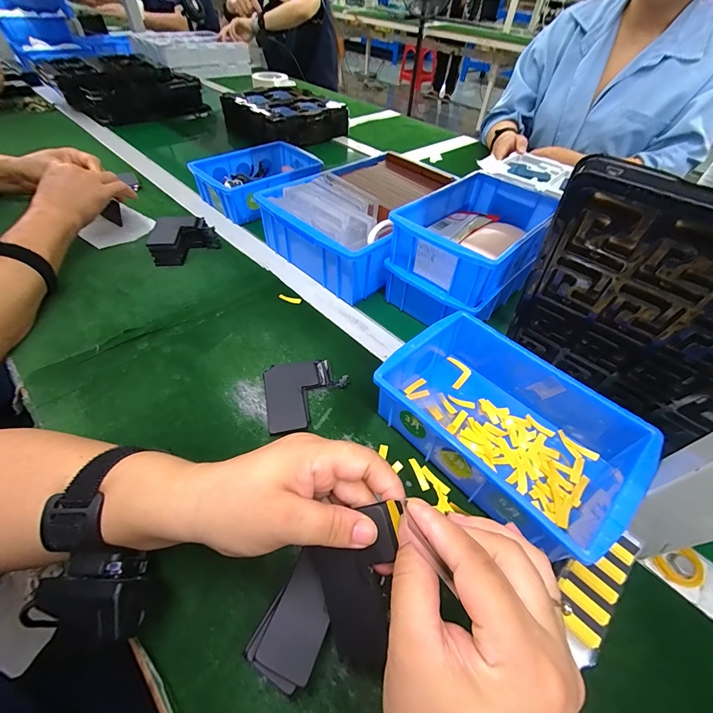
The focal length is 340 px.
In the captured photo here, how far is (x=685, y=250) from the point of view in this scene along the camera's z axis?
0.642 feet

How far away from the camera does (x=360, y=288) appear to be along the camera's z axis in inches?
17.11

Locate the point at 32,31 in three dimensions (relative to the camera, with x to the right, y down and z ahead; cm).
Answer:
(-128.0, -128.7, 132.9)

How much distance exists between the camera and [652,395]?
294 millimetres

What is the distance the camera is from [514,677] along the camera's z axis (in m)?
0.115

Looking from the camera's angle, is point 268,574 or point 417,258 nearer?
point 268,574

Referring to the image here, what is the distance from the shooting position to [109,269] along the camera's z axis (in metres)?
0.475

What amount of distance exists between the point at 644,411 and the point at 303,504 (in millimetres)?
322

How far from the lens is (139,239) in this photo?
52.8 cm

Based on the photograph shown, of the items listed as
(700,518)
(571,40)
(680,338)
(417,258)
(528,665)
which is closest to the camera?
(528,665)

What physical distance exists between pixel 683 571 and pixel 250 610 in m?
0.323

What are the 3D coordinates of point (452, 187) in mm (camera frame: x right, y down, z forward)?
(122, -214, 426)

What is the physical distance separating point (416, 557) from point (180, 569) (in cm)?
18.9

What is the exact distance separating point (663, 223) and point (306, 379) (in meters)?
0.296

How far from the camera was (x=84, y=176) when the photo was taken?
0.467 meters

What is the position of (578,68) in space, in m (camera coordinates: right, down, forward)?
(0.511, -0.662, 0.774)

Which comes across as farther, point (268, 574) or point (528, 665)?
point (268, 574)

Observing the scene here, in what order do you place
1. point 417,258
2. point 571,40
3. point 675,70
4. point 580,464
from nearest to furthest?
point 580,464 → point 417,258 → point 675,70 → point 571,40

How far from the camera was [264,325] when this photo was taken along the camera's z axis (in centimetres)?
41.4

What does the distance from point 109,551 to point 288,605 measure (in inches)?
4.56

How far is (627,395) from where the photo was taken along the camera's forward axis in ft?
1.040

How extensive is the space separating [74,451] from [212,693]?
0.567 feet
